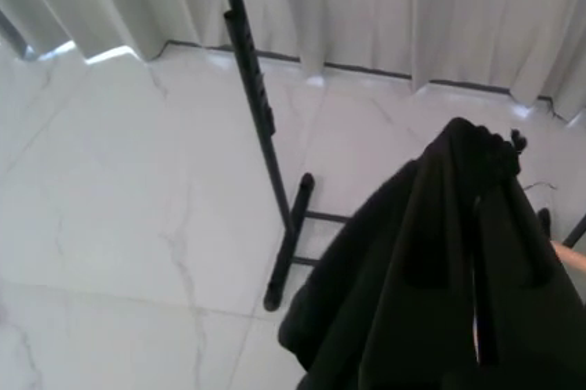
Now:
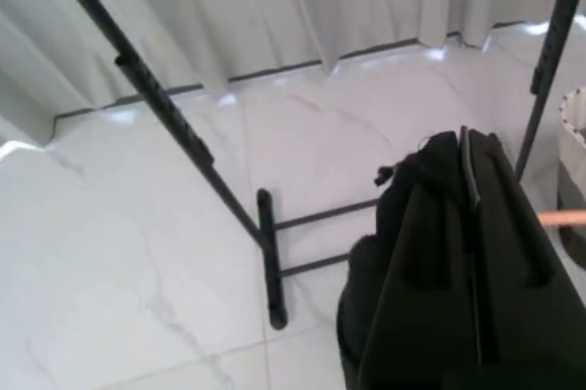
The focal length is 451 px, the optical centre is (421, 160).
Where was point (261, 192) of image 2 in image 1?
[307, 177]
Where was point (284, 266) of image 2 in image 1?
[298, 253]
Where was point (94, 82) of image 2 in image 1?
[211, 24]
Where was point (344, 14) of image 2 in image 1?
[449, 44]
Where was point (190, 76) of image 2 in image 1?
[292, 49]
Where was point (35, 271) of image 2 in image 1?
[93, 166]
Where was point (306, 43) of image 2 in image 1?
[404, 57]
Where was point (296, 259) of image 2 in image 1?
[312, 251]
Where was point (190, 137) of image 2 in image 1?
[261, 103]
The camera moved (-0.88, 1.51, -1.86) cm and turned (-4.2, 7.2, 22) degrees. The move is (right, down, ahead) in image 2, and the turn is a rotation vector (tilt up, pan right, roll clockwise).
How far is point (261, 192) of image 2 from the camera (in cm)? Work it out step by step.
In image 1: (307, 177)
Lens distortion: small
Corrected for the turn = (307, 177) rotated by (4.2, -7.2, -22) degrees = (255, 199)
Shift in y = 199 − 192 = 7 px, too small to triangulate
Depth by eye ≈ 131.0 cm
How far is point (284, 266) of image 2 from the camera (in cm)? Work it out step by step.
In image 1: (298, 253)
Lens distortion: small
Corrected for the turn = (298, 253) rotated by (4.2, -7.2, -22) degrees = (278, 273)
Shift in y = 273 − 266 = 7 px, too small to triangulate
Depth by eye ≈ 123.1 cm
